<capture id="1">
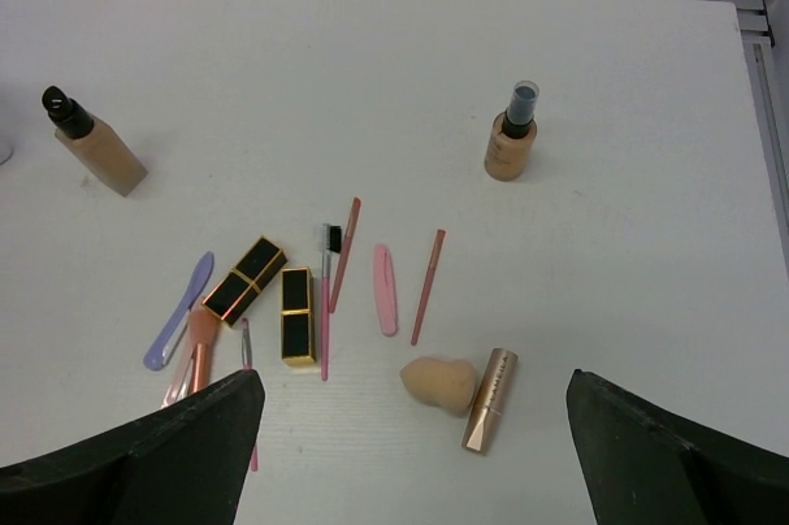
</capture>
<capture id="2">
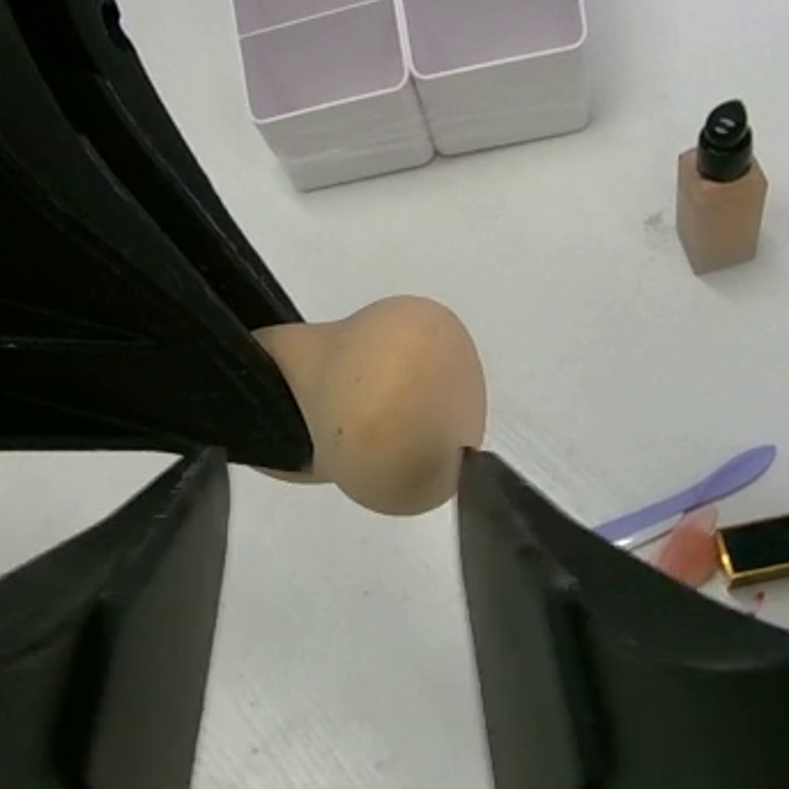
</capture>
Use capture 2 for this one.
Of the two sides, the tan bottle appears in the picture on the right.
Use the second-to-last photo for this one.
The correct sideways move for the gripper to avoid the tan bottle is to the right.
